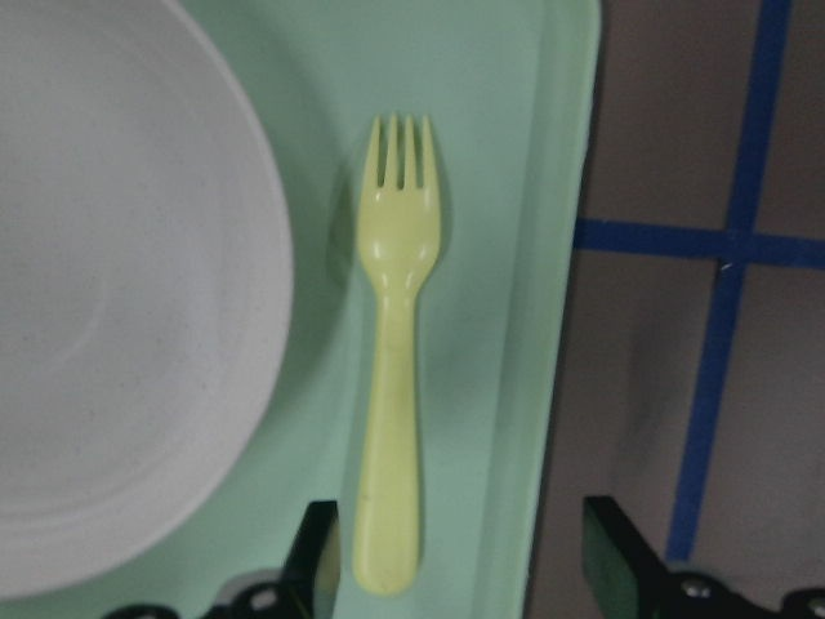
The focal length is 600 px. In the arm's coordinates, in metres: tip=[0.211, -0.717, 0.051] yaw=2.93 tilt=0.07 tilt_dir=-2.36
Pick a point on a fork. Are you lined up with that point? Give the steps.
Fork: at (400, 212)
Spot straight below the gripper: (447, 477)
Offset right in the image ≈ -0.014 m
Offset up in the image ≈ 0.087 m
Image right, in the arm's axes = (cos(yaw), sin(yaw)) = (cos(2.93), sin(2.93)) = (-0.978, 0.210)
Image up, in the arm's axes = (-sin(yaw), cos(yaw)) = (-0.210, -0.978)
Move = offset right × image right + offset up × image up = -0.014 × (-0.978, 0.210) + 0.087 × (-0.210, -0.978) = (-0.005, -0.088) m
Target = tip + move = (0.211, -0.717) + (-0.005, -0.088) = (0.206, -0.805) m
Length of the move = √((-0.005)² + (-0.088)²) = 0.088 m
Lined up (within 0.02 m)? 0.088 ≥ 0.02, so no
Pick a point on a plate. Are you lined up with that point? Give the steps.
Plate: at (147, 245)
Spot straight below the gripper: (447, 477)
Offset right in the image ≈ -0.094 m
Offset up in the image ≈ 0.079 m
Image right, in the arm's axes = (cos(yaw), sin(yaw)) = (cos(2.93), sin(2.93)) = (-0.978, 0.210)
Image up, in the arm's axes = (-sin(yaw), cos(yaw)) = (-0.210, -0.978)
Move = offset right × image right + offset up × image up = -0.094 × (-0.978, 0.210) + 0.079 × (-0.210, -0.978) = (0.075, -0.097) m
Target = tip + move = (0.211, -0.717) + (0.075, -0.097) = (0.286, -0.814) m
Length of the move = √(0.075² + (-0.097)²) = 0.123 m
Lined up (within 0.02 m)? 0.123 ≥ 0.02, so no
